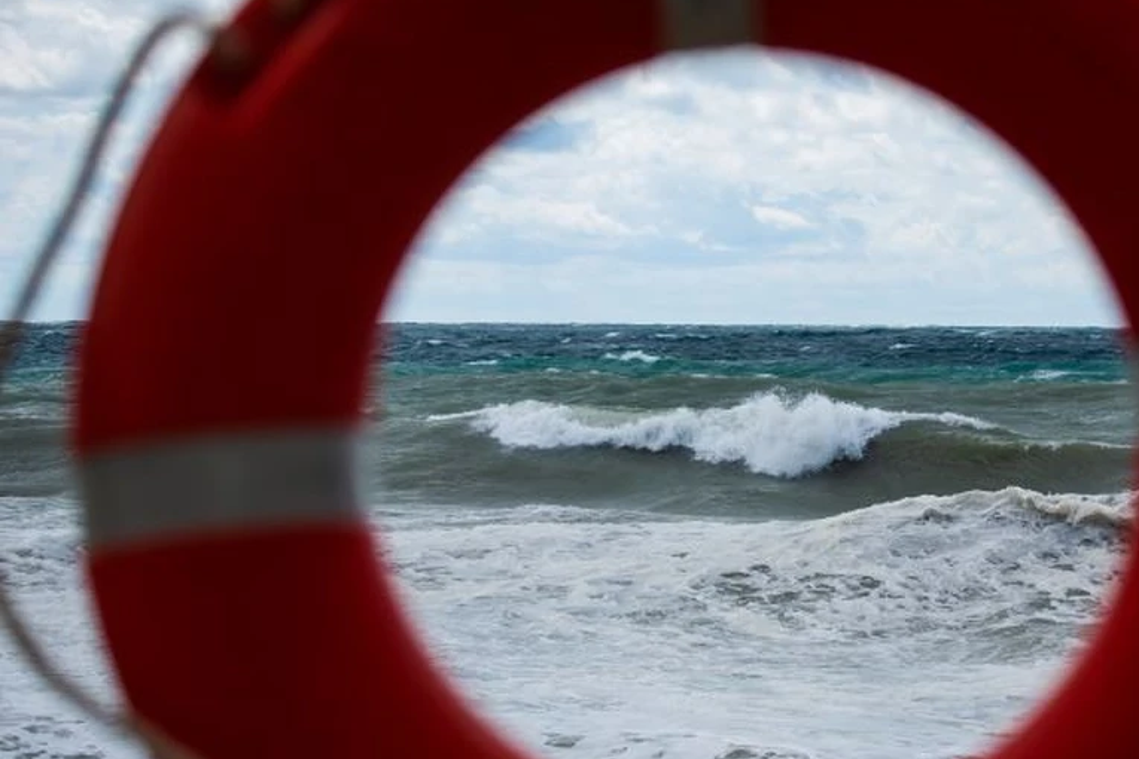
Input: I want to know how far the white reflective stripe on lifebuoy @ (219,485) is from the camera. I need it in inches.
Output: about 50.1in
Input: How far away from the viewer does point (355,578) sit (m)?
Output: about 1.301m
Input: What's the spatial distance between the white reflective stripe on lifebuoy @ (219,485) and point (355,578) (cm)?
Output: about 9.1cm
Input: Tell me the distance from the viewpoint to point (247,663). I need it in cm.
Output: about 127.1cm
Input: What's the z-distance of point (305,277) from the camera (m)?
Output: about 1.274m
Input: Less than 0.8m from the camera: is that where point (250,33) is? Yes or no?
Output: no
